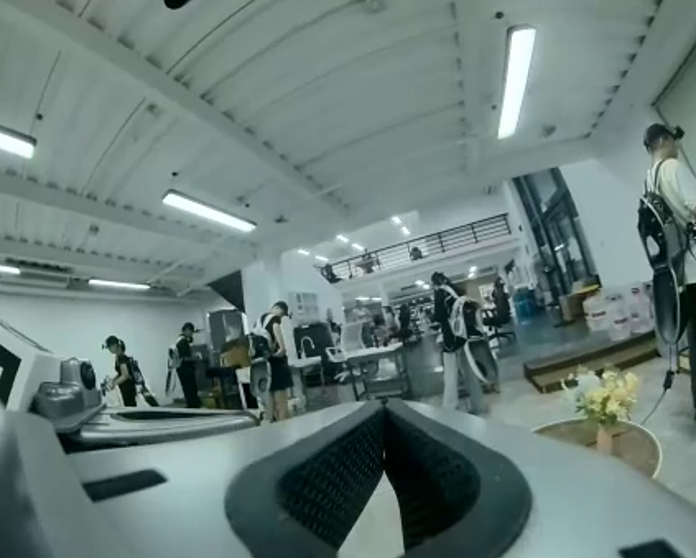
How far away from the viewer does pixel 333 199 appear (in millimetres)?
3351

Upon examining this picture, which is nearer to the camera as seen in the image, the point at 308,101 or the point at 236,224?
the point at 308,101

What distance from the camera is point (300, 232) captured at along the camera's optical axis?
13.207 ft

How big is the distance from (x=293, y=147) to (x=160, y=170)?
135.0 centimetres

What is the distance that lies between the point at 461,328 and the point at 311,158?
88.67 inches

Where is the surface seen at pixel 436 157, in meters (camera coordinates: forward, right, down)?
(2.707, 1.060, -1.506)

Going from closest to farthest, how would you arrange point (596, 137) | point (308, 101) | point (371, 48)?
point (371, 48) → point (308, 101) → point (596, 137)

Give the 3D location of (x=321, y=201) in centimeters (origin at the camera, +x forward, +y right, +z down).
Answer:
(311.2, -35.0, -99.3)

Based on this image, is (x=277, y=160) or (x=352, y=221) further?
(x=352, y=221)

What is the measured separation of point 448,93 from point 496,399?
3.085 metres

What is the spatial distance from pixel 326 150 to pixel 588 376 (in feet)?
8.716

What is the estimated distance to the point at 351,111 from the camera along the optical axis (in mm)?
1904

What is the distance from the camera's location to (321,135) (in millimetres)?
2154

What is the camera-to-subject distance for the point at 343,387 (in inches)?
140.35

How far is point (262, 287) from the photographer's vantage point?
437.7cm

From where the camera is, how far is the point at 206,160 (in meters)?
2.129

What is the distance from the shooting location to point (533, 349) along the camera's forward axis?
2.637 meters

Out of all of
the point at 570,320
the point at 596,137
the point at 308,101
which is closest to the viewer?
the point at 308,101

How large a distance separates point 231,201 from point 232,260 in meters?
1.913

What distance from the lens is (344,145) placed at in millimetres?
2344

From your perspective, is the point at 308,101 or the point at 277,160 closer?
the point at 308,101

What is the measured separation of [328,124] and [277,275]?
278.3 centimetres

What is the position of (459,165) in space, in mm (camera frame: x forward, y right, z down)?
(2923, 1475, -1544)
